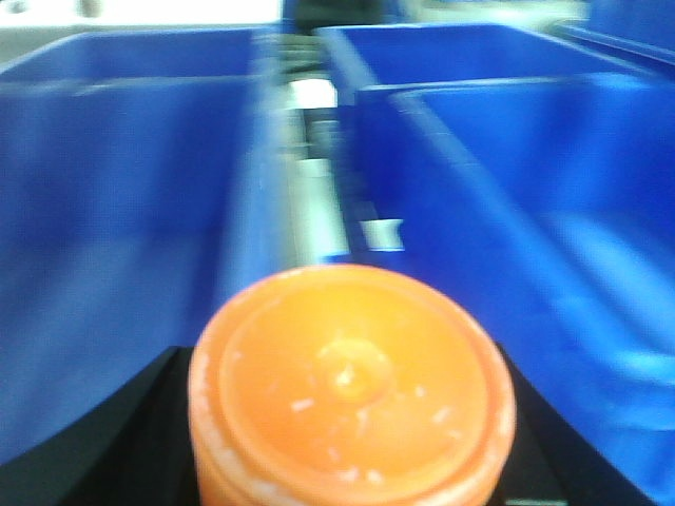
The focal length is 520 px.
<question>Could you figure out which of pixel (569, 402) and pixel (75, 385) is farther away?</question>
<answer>pixel (75, 385)</answer>
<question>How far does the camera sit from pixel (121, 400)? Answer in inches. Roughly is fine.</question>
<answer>approx. 4 in</answer>
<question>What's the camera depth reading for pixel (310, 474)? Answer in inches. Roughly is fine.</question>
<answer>approx. 3 in</answer>
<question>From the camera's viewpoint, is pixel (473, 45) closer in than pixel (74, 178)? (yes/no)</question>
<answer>no</answer>
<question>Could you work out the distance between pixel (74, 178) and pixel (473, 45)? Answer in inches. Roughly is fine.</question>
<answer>approx. 28 in</answer>
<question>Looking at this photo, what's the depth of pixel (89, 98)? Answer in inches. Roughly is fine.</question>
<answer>approx. 20 in</answer>
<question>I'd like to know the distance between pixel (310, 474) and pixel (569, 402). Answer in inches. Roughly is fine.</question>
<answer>approx. 9 in</answer>
